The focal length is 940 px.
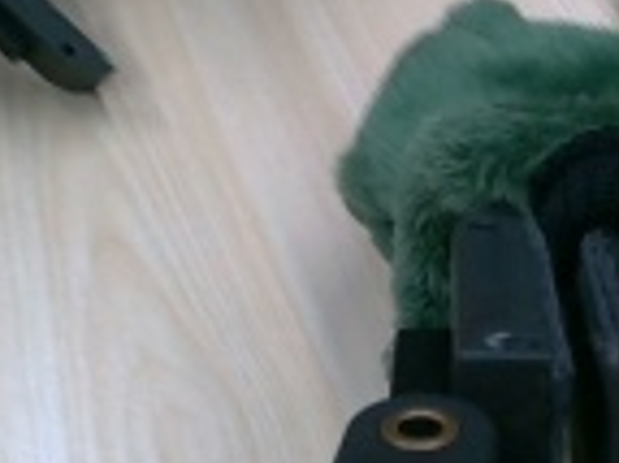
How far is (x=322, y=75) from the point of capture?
0.263 meters

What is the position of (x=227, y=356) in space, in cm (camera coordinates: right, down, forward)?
(-1.8, 2.9, 22.1)

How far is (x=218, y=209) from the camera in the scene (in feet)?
0.803

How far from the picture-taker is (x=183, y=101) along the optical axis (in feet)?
0.876

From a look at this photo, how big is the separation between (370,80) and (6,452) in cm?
12.9

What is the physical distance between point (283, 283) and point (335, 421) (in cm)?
3.8

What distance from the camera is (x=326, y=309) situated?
0.734 feet

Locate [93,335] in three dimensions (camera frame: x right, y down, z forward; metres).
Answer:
(-0.049, 0.024, 0.231)

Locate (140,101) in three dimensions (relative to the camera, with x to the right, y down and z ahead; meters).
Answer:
(-0.045, -0.036, 0.269)

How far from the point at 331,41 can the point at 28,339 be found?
0.113 meters

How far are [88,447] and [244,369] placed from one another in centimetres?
3.7

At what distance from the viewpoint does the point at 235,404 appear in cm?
21.5

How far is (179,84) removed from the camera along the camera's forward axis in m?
0.270

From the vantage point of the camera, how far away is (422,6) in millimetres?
272

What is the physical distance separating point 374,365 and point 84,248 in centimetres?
8.1

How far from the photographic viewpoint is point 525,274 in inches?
3.35

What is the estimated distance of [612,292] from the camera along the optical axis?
0.269 ft

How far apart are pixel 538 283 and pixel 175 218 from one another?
0.170 m
